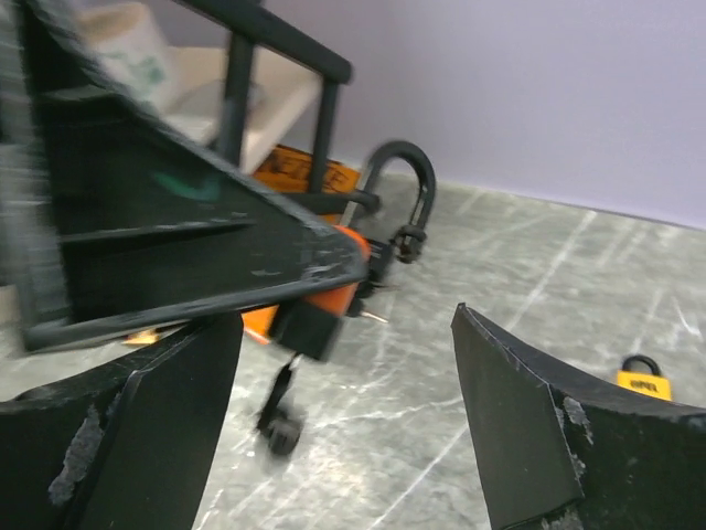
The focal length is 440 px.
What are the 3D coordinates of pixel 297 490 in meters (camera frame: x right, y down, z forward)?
(-0.064, 0.230, 0.434)

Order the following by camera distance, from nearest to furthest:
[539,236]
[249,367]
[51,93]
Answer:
[51,93], [249,367], [539,236]

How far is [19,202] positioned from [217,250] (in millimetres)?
45

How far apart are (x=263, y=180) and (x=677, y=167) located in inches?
20.32

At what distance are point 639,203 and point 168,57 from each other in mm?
578

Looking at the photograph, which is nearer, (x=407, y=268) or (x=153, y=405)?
(x=153, y=405)

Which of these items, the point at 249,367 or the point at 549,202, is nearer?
the point at 249,367

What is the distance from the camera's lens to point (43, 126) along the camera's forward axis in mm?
106

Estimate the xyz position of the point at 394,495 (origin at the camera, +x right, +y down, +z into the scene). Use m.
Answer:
(0.032, 0.224, 0.416)

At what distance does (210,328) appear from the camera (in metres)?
0.12

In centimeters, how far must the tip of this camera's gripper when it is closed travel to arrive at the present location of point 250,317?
38.5

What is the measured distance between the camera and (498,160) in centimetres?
58.9

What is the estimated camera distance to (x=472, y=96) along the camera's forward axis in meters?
0.53

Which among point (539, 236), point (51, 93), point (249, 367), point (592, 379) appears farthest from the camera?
point (539, 236)

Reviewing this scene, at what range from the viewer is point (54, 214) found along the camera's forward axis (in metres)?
0.10

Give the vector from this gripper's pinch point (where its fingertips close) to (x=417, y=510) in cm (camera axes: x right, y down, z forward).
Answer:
(5.8, 21.4, 25.4)

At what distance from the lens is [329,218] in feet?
1.83

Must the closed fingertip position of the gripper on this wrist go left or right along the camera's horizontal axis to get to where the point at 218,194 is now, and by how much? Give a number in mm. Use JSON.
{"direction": "left", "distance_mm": 34}

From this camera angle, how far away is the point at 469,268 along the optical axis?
1.821 feet

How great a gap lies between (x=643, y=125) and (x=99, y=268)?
1.768ft

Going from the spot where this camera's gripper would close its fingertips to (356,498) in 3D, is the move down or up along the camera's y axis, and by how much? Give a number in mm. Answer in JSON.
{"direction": "down", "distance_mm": 211}

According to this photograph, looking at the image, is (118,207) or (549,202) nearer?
(118,207)

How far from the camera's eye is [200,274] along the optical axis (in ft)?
0.38

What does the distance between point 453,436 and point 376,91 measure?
0.45m

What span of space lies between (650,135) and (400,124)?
305 millimetres

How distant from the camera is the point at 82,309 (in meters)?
0.10

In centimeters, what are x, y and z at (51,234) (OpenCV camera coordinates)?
(-7.1, -0.6, 9.8)
